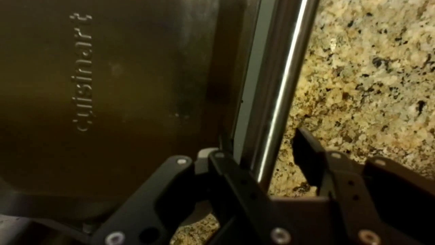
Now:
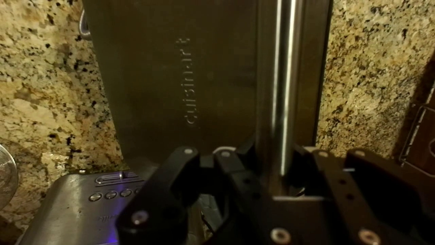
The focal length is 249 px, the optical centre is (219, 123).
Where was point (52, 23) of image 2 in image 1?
out of view
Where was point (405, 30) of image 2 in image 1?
[422, 102]
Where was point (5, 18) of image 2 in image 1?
out of view
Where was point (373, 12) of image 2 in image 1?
[376, 65]
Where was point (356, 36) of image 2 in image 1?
[344, 93]
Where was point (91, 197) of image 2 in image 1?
out of view
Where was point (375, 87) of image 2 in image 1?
hidden
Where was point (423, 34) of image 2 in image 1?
out of view
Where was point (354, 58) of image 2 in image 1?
[338, 123]
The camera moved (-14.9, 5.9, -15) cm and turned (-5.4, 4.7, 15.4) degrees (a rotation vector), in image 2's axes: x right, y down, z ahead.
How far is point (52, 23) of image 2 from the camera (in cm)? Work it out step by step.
In image 1: out of view, so can't triangulate
Depth by eye ≈ 37.4 cm
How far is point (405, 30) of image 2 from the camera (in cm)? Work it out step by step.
In image 1: (422, 102)
Lens distortion: small
With the camera's turn undone = (422, 102) rotated by (5.4, -4.7, -15.4) degrees = (379, 31)
Shift in x = 379 - 405 = -26 px
Pixels from centre = 379 - 219 = 160 px
Depth = (focal length × move right - pixels from centre × move ahead) / shift = (249 × (-14.9) - 160 × (-15)) / (-26) = (-3710.1 - (-2400)) / (-26) = -1310.1 / (-26) = 50.4 cm
